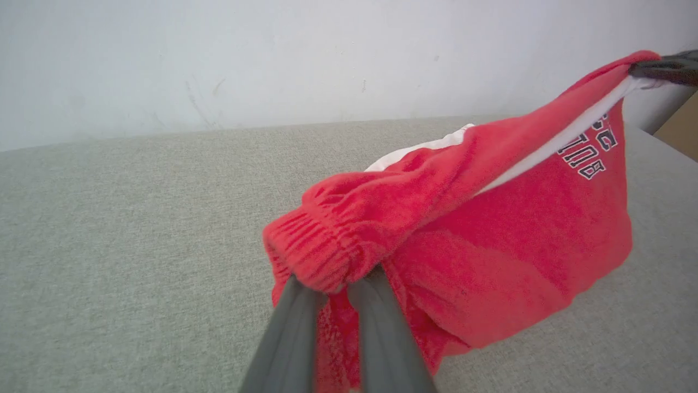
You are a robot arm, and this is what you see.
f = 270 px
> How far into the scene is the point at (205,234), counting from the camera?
The depth is 18.8 cm.
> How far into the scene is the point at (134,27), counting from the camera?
The depth is 28.7 cm.
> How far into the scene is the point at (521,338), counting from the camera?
The depth is 14.6 cm.
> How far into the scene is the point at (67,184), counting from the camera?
The depth is 22.1 cm.
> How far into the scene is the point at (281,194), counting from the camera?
The depth is 21.9 cm.
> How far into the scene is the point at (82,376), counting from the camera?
The depth is 12.2 cm.
